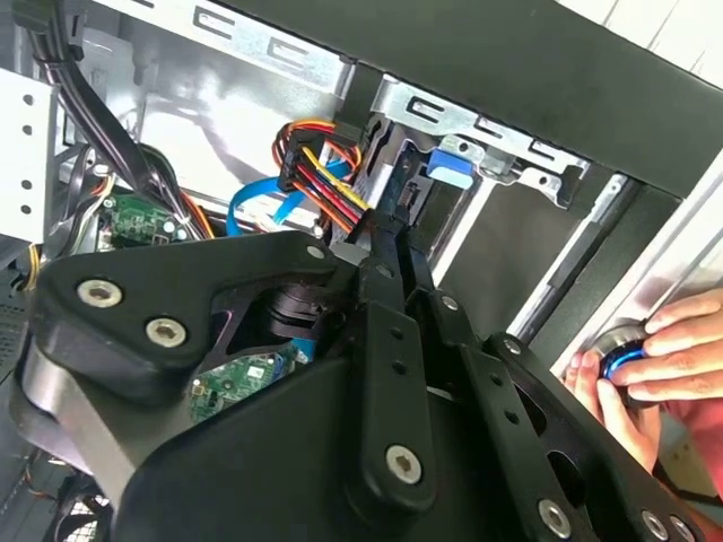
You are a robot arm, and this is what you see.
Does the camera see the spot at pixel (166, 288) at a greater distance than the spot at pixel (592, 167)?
nope

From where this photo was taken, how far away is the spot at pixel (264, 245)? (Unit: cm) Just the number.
10.3

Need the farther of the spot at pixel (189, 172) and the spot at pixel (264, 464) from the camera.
spot at pixel (189, 172)

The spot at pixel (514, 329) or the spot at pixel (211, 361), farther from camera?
spot at pixel (514, 329)

